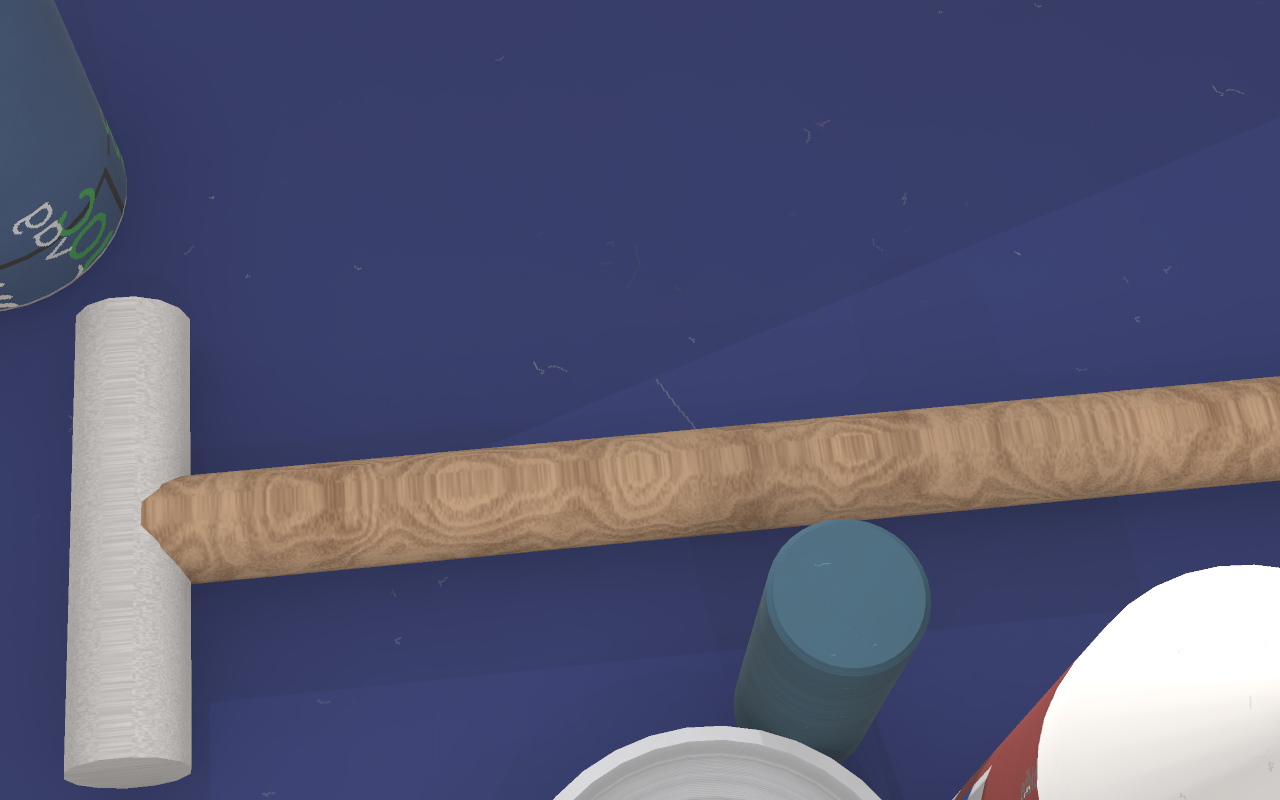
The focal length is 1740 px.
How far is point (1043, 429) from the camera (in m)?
0.404
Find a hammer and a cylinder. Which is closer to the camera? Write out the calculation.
Hammer: pixel (530, 502), depth ≈ 39.4 cm
Cylinder: pixel (832, 635), depth ≈ 32.4 cm
Comparison: 32.4 < 39.4
Closer to the camera: cylinder
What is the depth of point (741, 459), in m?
0.399
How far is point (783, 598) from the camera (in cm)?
32.7
